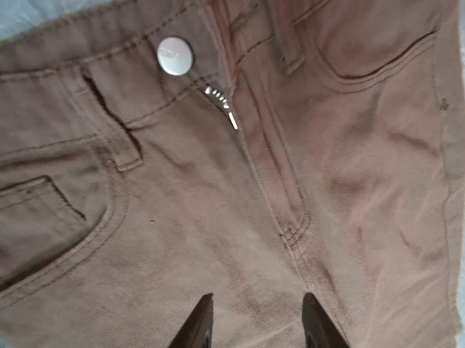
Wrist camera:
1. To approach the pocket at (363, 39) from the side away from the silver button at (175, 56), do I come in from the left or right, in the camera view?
Right.
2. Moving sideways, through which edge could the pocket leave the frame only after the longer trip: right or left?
Left.
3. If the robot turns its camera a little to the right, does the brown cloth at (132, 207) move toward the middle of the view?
No.
